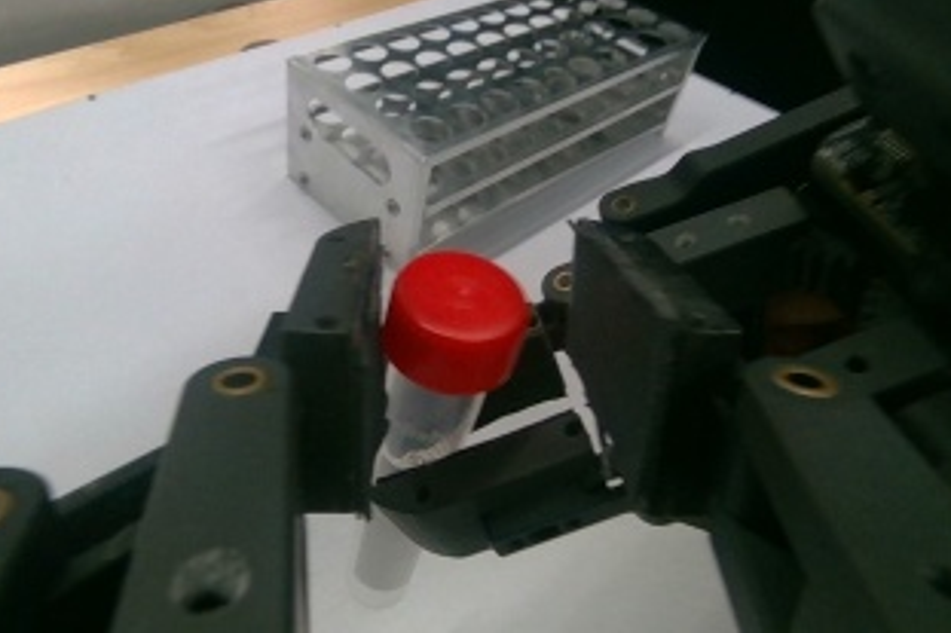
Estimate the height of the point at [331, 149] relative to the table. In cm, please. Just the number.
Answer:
4.2
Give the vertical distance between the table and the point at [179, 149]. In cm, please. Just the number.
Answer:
0.0
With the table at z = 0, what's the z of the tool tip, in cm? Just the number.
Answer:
16.0
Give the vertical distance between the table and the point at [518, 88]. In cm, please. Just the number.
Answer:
7.4
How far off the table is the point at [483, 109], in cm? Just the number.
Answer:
7.4
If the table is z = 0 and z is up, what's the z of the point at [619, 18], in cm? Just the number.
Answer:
7.7
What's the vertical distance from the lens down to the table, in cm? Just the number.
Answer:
23.7
